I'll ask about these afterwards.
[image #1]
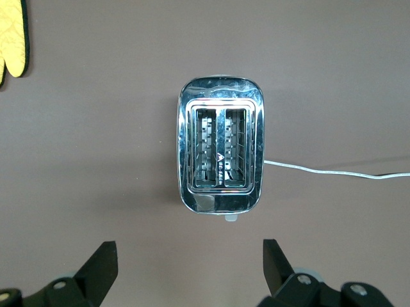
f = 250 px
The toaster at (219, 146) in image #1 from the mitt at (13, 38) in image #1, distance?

approximately 542 mm

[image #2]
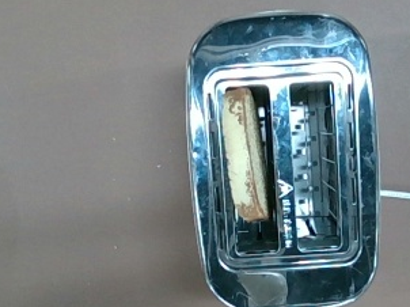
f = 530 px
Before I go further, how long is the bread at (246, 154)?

approximately 107 mm

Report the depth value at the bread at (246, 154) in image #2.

approximately 408 mm

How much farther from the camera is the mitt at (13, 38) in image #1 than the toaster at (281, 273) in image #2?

123 mm

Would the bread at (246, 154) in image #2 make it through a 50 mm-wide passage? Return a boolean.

true

